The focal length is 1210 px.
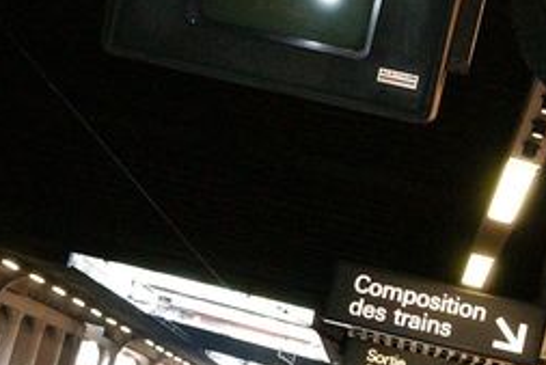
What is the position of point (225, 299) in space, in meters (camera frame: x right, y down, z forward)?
(-1.21, 2.97, 30.62)

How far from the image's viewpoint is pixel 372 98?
3.60 meters

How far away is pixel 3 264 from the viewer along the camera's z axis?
2609 centimetres

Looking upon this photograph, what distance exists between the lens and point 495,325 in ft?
26.9

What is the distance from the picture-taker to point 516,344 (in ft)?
26.6

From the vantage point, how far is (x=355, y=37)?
3.65 m

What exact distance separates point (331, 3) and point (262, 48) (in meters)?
0.25

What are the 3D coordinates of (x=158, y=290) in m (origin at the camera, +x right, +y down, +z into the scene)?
(-3.21, 3.03, 33.70)

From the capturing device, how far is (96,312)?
109 feet

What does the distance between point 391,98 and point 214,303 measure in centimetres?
2965

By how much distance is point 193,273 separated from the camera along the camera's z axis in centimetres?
1974

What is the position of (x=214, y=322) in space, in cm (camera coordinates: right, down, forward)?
(-181, 435, 3729)

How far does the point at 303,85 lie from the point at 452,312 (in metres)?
4.92

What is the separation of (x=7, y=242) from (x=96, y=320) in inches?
543

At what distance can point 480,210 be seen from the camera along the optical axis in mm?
12107

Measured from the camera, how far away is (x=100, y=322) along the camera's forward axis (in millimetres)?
36591

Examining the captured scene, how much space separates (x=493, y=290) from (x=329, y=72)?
11.6 metres
